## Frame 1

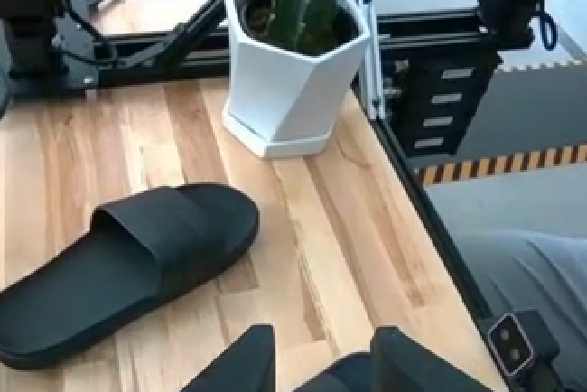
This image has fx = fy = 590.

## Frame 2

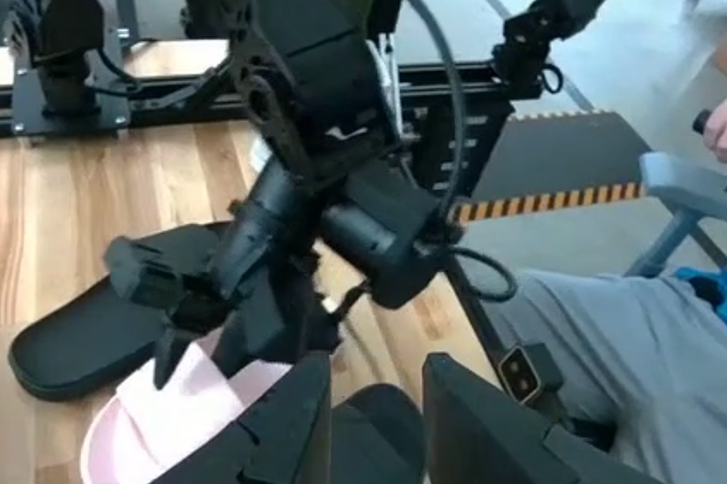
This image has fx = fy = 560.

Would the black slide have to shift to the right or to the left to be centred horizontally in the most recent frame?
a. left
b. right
b
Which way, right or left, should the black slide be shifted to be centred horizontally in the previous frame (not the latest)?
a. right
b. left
a
